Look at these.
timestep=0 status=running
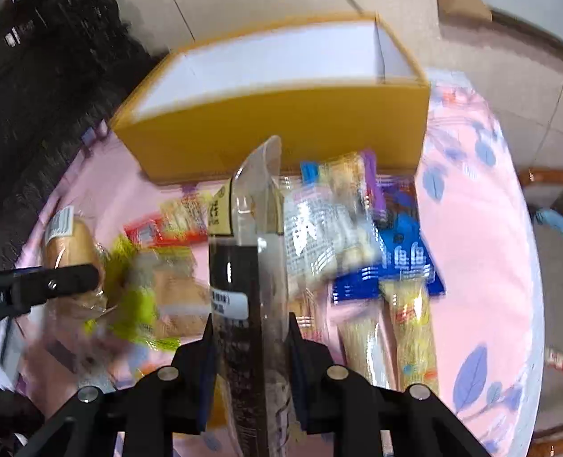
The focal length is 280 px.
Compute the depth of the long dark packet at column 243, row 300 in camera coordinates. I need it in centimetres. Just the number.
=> 9.2
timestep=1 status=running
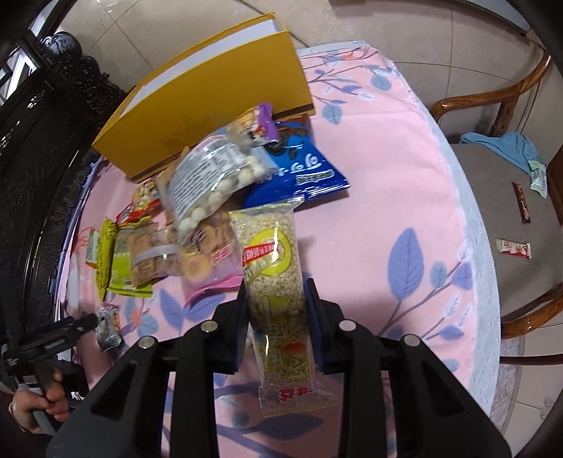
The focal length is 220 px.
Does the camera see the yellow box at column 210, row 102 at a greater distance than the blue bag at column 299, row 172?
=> Yes
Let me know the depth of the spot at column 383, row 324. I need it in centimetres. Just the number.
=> 13.6
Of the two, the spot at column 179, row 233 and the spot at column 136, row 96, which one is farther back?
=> spot at column 136, row 96
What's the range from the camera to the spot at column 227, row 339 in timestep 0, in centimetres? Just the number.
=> 9.2
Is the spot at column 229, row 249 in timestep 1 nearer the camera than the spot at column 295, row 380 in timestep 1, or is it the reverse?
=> spot at column 295, row 380 in timestep 1
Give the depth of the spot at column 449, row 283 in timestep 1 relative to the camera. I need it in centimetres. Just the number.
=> 12.7
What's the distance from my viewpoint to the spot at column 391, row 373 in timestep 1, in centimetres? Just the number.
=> 6.1
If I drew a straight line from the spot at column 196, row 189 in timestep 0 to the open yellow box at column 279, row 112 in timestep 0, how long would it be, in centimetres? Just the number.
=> 16.1
